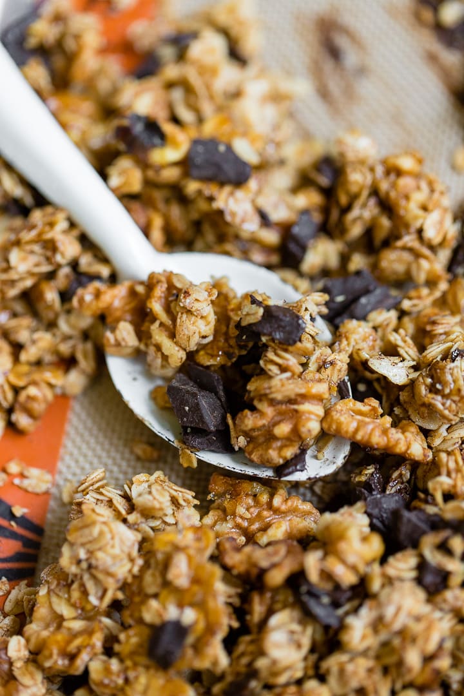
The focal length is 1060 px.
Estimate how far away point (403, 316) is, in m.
0.288
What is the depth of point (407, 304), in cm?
28.6
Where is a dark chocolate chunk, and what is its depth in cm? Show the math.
Pixel: (369, 304)
Edge pixels: (332, 321), (399, 295)
Size in the image = sqrt((399 - 332)**2 + (321 - 295)**2) = 72 px
Actual size ~ 1.9 cm
Depth = focal length * actual size / size in the image = 1060 * 1.9 / 72 = 28.0 cm
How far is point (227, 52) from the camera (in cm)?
33.3
